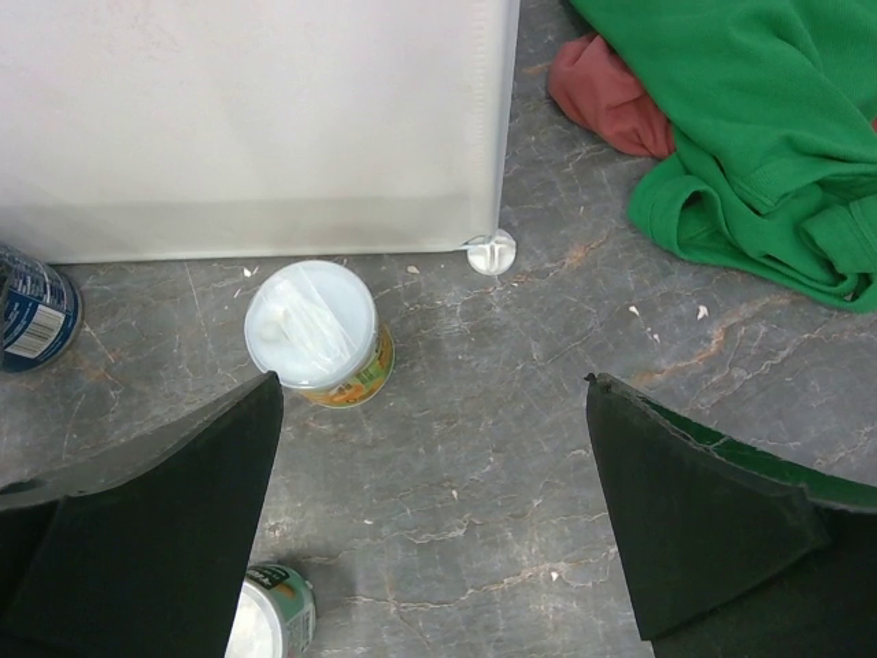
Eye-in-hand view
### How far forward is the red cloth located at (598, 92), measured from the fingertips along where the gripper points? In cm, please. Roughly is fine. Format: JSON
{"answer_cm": 29}

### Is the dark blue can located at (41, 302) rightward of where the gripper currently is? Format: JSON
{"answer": false}

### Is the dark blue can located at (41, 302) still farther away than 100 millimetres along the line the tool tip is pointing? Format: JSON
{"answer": true}

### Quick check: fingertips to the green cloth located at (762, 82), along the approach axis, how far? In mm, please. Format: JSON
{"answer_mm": 261}

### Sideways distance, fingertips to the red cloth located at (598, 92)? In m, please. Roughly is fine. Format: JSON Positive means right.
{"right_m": 0.12}

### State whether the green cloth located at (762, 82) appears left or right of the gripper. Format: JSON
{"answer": "right"}

